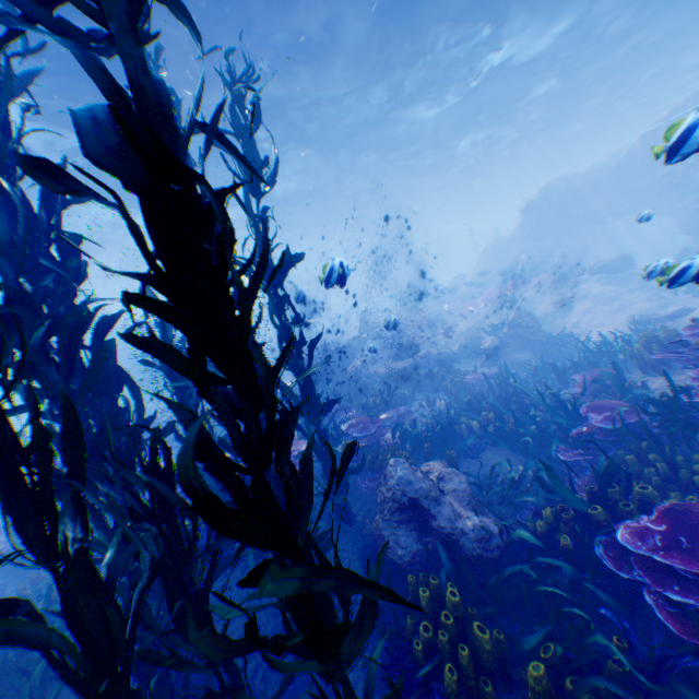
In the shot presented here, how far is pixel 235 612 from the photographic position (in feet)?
6.70

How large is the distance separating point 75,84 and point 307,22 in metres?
7.33

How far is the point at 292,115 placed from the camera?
15.3 metres

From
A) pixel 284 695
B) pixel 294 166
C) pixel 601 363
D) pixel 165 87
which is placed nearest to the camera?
pixel 165 87

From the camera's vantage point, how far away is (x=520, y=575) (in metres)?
4.24

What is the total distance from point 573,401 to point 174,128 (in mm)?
8143

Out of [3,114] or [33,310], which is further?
[3,114]

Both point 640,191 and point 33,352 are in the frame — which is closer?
point 33,352

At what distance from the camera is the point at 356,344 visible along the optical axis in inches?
805

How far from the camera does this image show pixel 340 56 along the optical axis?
12.6 m

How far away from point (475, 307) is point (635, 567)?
73.0ft

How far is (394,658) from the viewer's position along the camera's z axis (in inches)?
138

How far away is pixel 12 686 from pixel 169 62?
48.0ft

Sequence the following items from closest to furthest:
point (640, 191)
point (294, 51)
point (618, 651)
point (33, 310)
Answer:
point (33, 310) < point (618, 651) < point (294, 51) < point (640, 191)

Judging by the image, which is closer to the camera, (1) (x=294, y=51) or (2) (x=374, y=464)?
(2) (x=374, y=464)

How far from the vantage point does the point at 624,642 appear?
3.26 m

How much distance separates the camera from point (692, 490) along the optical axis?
4875 millimetres

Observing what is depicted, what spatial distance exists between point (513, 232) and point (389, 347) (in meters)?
13.7

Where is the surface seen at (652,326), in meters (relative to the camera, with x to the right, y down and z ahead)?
(9.95, -0.77, 11.48)

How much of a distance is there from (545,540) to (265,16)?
14.3m

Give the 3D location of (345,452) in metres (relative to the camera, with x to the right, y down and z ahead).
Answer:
(-0.02, 0.61, 2.06)

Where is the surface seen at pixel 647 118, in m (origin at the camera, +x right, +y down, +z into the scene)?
(25.51, -19.80, 29.95)

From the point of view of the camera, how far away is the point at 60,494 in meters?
2.81
